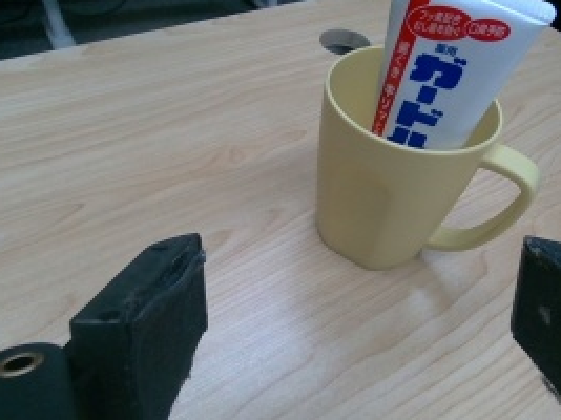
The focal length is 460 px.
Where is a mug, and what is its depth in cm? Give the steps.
Pixel: (391, 185)
Edges: (318, 155), (532, 162)
Size in the image = √((532 − 318)² + (162 − 155)²) = 214 px
Real size ≈ 10.3 cm
Distance = focal length × real size / size in the image = 460 × 10.3 / 214 = 22.1 cm
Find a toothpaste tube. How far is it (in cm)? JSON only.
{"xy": [465, 28], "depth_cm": 16.9}
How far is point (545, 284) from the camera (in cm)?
8.7
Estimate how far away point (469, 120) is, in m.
0.193
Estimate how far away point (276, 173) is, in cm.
31.6
